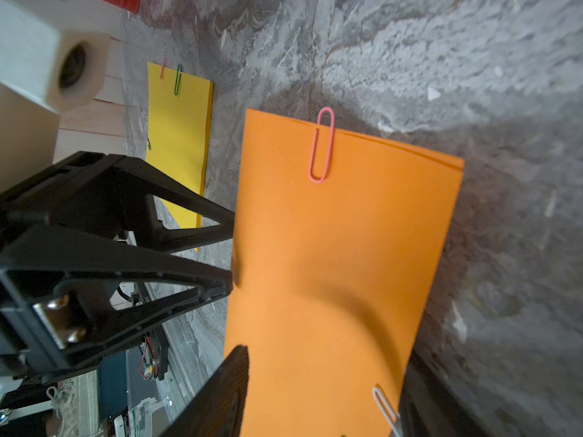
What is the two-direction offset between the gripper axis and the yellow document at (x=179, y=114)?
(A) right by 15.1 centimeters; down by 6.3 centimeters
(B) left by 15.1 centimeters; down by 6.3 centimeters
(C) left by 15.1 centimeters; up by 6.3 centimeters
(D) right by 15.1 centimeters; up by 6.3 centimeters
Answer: C
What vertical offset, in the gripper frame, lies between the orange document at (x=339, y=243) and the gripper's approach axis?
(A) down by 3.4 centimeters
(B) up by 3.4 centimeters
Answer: B
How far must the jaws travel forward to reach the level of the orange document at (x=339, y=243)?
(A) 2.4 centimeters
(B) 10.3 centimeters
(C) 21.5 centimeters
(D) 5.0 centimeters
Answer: A
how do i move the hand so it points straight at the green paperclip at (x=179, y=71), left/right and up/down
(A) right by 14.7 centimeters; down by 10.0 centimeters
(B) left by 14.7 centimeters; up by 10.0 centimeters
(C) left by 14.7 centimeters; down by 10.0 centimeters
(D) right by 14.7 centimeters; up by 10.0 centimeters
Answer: B
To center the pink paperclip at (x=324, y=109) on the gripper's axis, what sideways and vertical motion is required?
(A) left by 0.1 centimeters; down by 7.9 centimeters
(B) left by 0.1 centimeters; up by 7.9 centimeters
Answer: B
